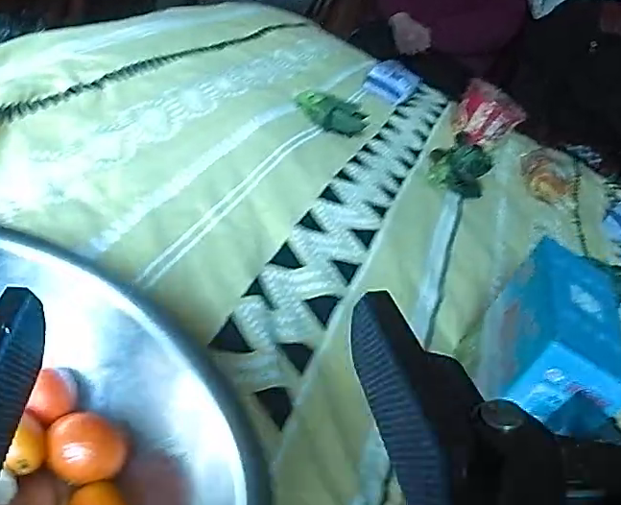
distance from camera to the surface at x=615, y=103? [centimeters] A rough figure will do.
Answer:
148
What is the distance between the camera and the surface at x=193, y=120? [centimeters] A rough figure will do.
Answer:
69
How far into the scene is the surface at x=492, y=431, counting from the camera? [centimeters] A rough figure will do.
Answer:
9
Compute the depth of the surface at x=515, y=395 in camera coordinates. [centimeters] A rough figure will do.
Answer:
38
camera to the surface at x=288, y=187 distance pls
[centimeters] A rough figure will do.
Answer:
66
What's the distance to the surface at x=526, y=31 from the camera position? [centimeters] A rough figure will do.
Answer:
156
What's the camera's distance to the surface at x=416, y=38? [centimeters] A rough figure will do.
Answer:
153
